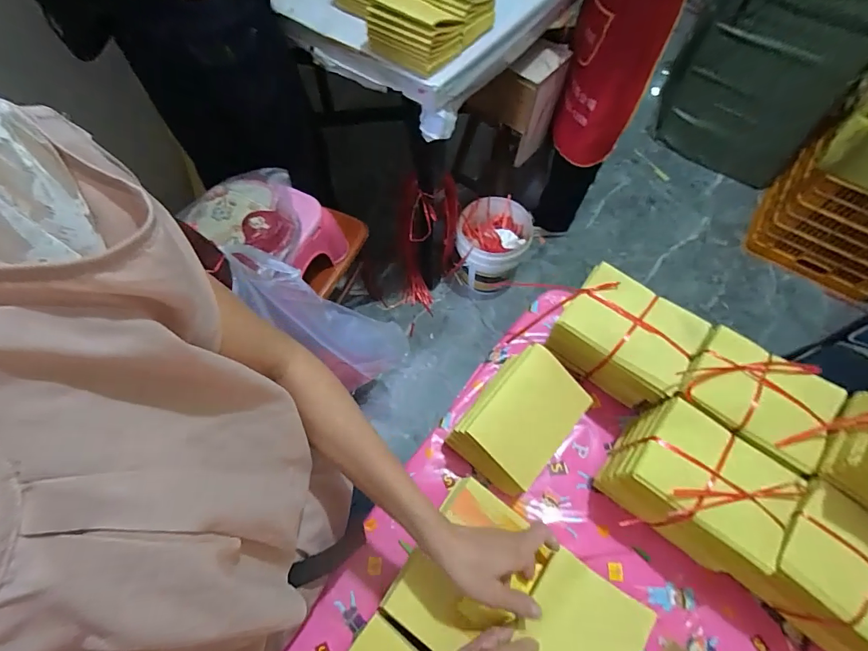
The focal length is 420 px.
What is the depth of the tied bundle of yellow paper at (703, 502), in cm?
53.8
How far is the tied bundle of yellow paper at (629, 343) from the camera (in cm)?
60.8
